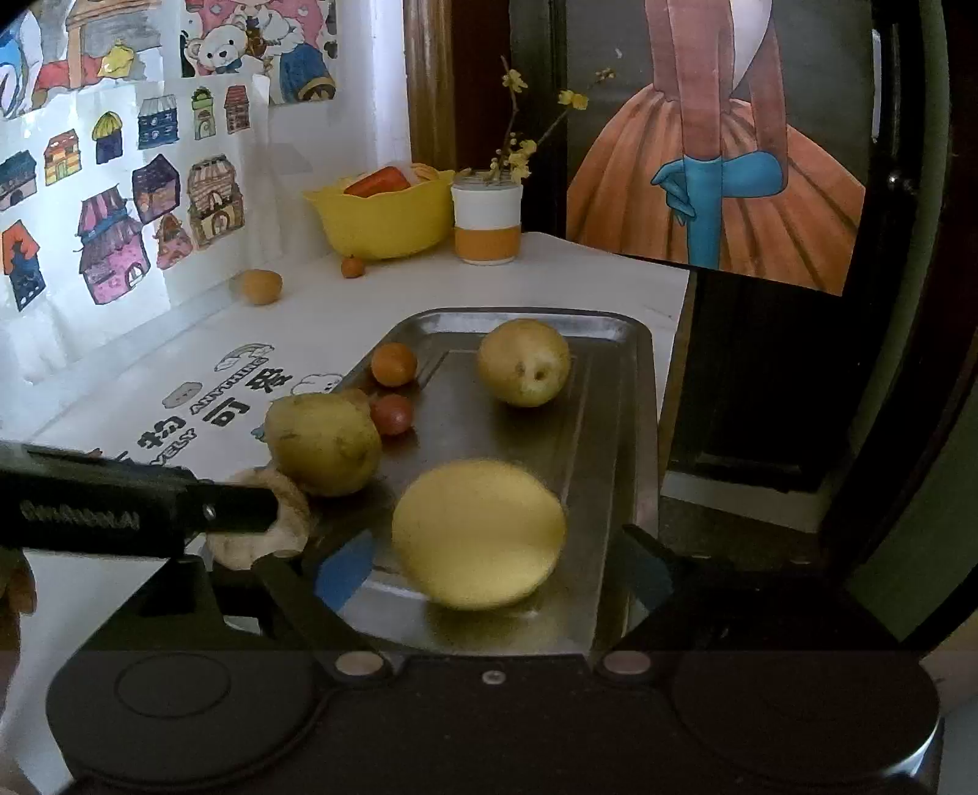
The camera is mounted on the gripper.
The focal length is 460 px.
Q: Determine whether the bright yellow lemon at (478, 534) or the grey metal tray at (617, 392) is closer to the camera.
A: The bright yellow lemon
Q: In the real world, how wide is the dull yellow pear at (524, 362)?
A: Approx. 5.1 cm
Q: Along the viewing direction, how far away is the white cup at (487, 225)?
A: Approx. 48.1 cm
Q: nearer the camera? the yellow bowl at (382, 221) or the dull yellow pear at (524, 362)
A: The dull yellow pear
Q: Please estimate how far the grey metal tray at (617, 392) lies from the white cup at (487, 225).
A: Approx. 29.5 cm
